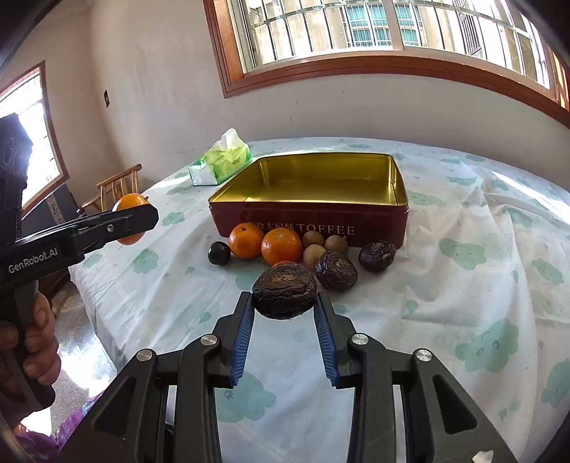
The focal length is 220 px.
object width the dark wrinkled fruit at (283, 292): 3.5 cm
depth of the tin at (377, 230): 20.5 cm
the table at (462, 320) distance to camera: 12.7 cm
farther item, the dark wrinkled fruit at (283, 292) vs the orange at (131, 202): The orange
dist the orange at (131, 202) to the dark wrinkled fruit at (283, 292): 12.6 cm
